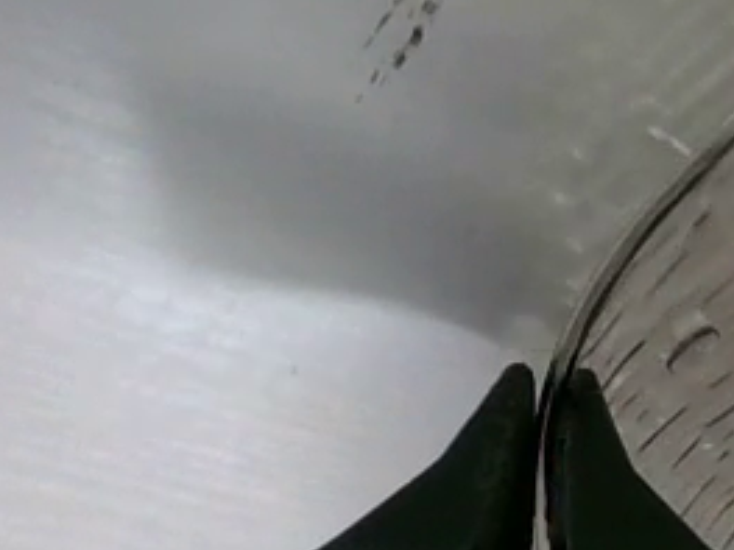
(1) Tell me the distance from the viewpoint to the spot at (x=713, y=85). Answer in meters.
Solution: 0.135 meters
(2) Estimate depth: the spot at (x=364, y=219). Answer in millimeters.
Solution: 143 millimeters
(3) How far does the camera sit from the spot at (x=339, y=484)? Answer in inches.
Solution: 6.7 inches
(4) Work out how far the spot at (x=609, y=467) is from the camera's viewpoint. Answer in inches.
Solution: 4.1 inches
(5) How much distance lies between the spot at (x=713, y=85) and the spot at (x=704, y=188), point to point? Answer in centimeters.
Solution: 1.4 centimeters
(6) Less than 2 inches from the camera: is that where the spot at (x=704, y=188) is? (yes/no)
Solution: no
